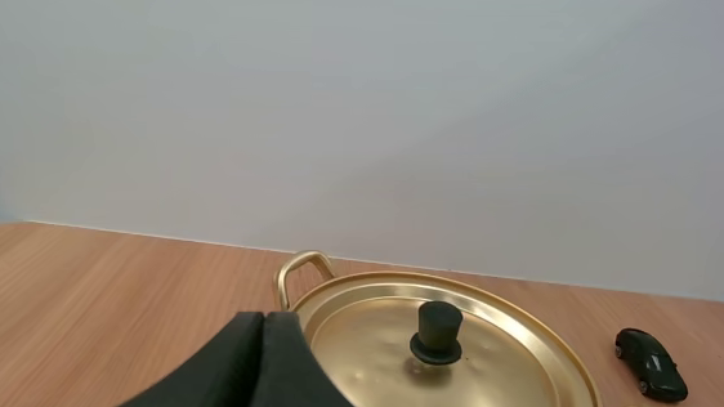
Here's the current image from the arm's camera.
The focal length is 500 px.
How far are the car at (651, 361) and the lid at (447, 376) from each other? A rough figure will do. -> 22 centimeters
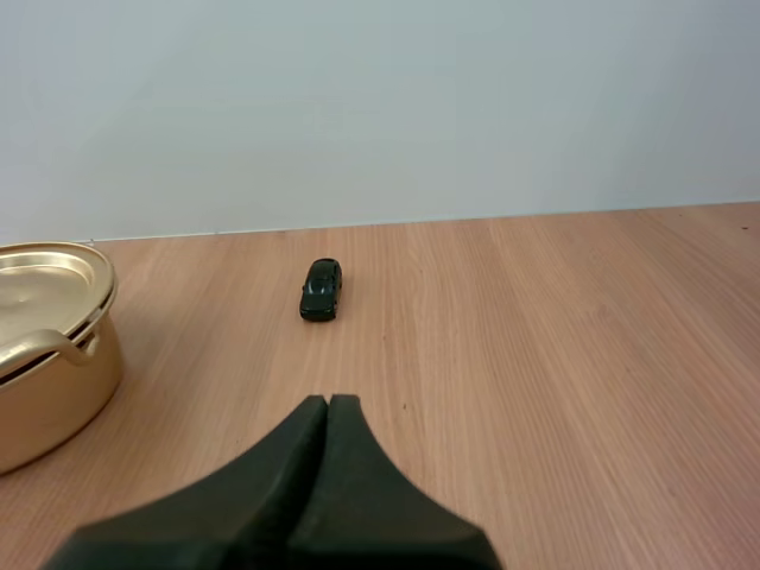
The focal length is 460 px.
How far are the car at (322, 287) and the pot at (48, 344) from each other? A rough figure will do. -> 19 centimeters
